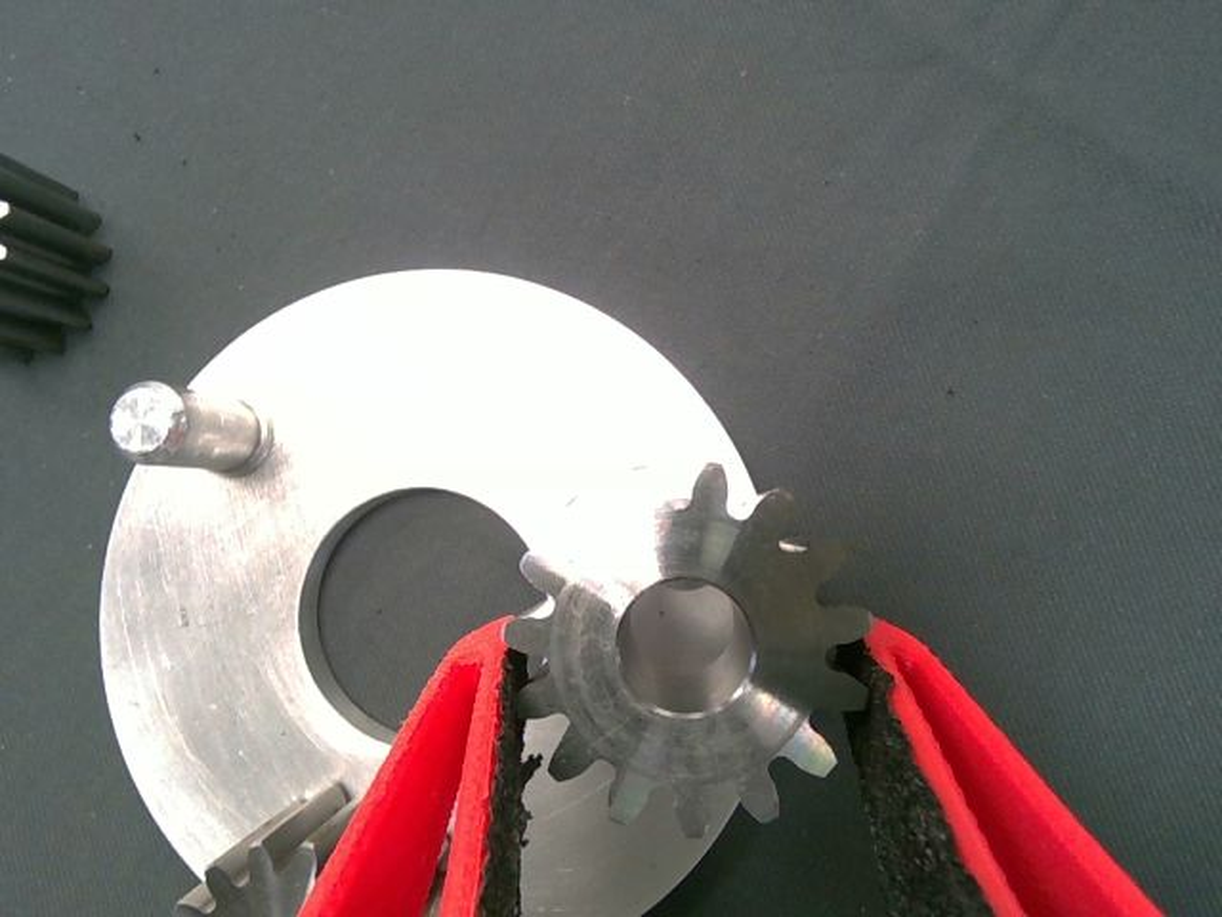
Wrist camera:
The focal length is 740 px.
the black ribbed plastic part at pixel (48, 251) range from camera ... 5.8 inches
